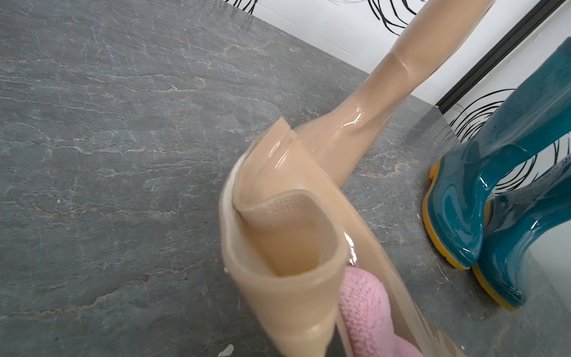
Distance from camera to the point at (71, 310): does it exceed 12 cm?
[1] Yes
[2] No
1
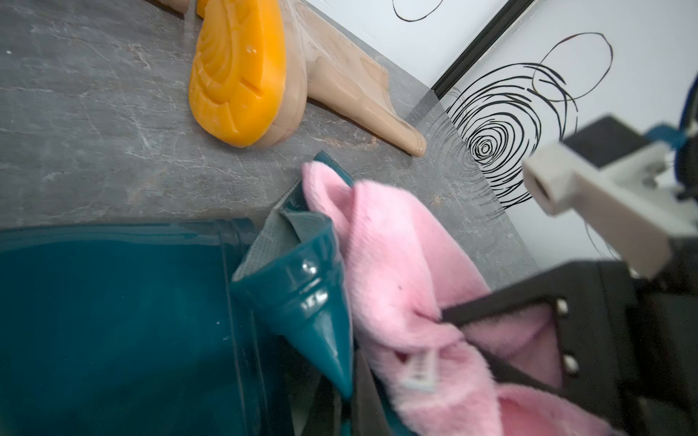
Distance from camera to the point at (402, 153): does it exceed 60 cm?
[1] Yes
[2] No
2
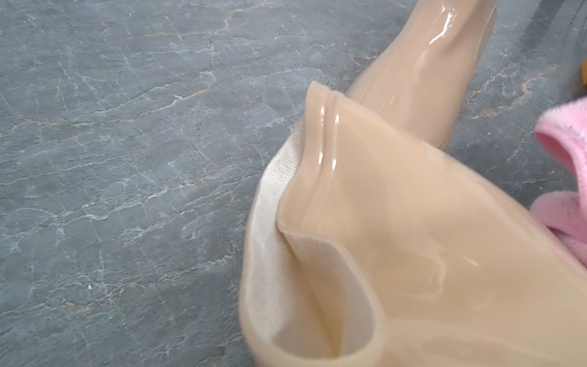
Distance from camera to the point at (150, 13): does it exceed 50 cm?
[1] Yes
[2] No
2
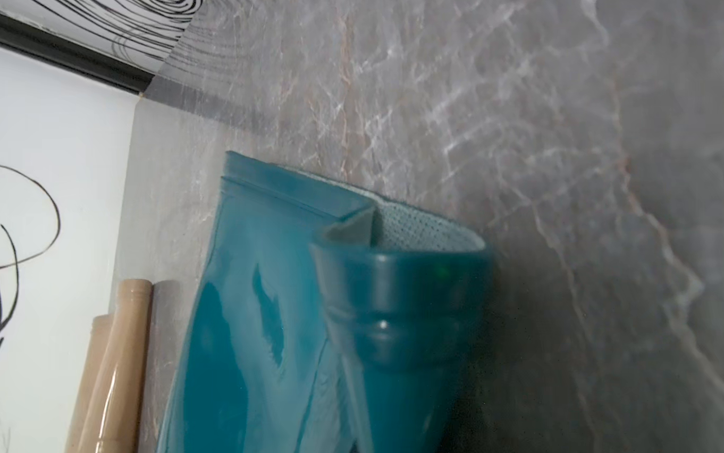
Distance from camera to the point at (139, 77): does it exceed 40 cm?
[1] Yes
[2] No
1
